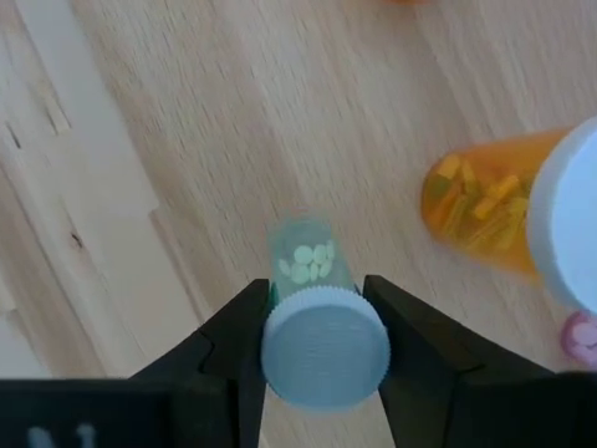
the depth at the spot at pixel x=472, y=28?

I'd say 13.5 centimeters.

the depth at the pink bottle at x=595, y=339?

I'd say 15.2 centimeters.

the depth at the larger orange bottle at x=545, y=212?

I'd say 7.9 centimeters.

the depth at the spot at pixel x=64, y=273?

I'd say 26.7 centimeters.

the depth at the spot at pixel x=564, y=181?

I'd say 7.6 centimeters.

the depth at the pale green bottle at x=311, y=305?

I'd say 7.6 centimeters.

